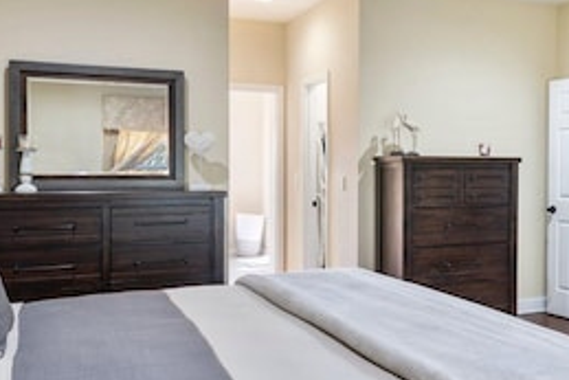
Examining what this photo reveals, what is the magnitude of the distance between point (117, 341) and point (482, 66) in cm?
427

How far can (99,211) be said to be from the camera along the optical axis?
14.0 ft

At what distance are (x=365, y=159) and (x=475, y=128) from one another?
103 centimetres

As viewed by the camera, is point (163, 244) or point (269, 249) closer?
point (163, 244)

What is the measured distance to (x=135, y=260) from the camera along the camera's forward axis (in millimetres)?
4329

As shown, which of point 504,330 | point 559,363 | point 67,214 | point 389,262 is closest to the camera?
point 559,363

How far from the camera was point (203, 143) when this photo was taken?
473 centimetres

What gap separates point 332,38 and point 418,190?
168 cm

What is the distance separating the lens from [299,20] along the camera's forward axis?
21.3 feet

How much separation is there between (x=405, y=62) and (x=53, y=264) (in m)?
2.90

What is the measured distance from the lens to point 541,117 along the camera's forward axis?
18.5ft

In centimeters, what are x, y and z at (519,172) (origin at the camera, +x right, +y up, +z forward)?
(205, 15, 553)

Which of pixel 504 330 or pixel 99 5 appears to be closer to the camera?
pixel 504 330

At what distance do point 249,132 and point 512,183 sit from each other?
4697mm

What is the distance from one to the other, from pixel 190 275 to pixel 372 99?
76.6 inches

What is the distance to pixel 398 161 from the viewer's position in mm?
4843

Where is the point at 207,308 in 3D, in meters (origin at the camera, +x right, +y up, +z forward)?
(-0.26, -0.44, 2.57)

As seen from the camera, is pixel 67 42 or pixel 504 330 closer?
pixel 504 330

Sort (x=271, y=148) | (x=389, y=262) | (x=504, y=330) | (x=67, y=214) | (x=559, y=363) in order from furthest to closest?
(x=271, y=148) > (x=389, y=262) > (x=67, y=214) > (x=504, y=330) > (x=559, y=363)

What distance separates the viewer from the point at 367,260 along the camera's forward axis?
17.5 feet

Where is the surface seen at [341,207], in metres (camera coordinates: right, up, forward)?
(0.50, -0.15, 5.55)

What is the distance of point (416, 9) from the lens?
5288 mm

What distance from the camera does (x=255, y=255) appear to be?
8.82 m
